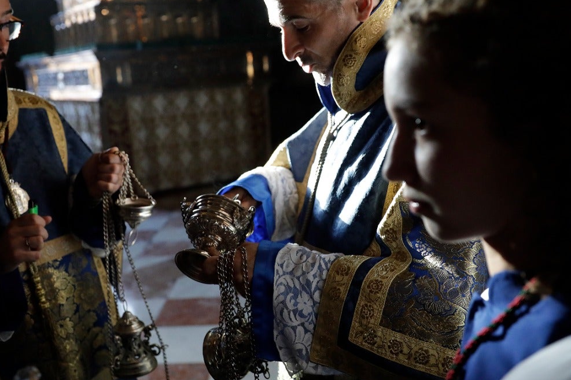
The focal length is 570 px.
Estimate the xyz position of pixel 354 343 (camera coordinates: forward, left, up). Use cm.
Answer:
(108, -13, -29)

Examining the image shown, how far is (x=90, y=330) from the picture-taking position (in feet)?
5.04

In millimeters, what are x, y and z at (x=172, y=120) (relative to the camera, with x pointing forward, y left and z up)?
(6070, 1193, 741)

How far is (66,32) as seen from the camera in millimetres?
6718

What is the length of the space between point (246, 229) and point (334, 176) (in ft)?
0.99

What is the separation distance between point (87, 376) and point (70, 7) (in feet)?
19.5

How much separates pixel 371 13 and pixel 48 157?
920 millimetres

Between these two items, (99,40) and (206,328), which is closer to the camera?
(206,328)

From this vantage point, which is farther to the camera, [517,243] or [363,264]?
[363,264]

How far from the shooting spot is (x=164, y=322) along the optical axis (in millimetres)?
3285

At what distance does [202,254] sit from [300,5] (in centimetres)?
58

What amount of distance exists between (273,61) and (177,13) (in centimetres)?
118

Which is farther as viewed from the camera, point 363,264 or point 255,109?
point 255,109

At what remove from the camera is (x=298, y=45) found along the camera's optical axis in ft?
4.23

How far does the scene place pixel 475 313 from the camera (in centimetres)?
71

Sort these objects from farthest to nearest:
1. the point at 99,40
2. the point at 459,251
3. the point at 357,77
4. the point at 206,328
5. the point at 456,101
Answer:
the point at 99,40, the point at 206,328, the point at 357,77, the point at 459,251, the point at 456,101

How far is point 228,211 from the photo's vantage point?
3.58 ft

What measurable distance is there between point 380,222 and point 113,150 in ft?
2.28

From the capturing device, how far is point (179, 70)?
19.9 feet

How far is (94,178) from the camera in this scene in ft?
4.83

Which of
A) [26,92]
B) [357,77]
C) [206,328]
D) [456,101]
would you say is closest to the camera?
[456,101]

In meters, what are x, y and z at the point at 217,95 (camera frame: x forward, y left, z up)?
(6.20, 0.74, 1.03)

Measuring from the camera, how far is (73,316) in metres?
1.50
